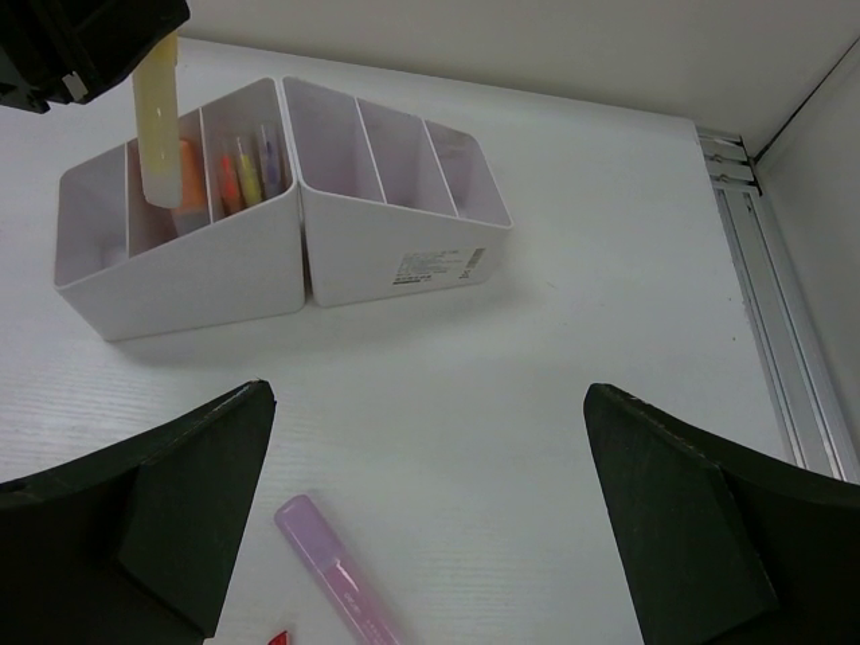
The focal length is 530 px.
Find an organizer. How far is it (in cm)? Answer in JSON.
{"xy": [378, 208], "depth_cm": 31.0}
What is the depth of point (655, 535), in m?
0.103
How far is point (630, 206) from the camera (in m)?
0.496
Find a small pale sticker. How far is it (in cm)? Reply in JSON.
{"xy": [444, 268], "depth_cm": 39.1}
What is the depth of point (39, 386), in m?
0.343
